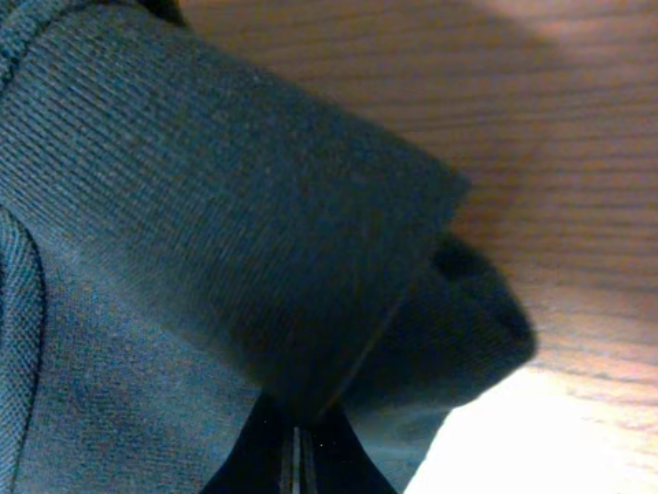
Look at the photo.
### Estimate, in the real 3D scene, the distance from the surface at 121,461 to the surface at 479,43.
My estimate is 14.2 centimeters.

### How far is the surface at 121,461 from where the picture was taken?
11.4 centimeters from the camera.

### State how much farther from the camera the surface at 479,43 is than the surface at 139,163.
by 2.2 centimeters

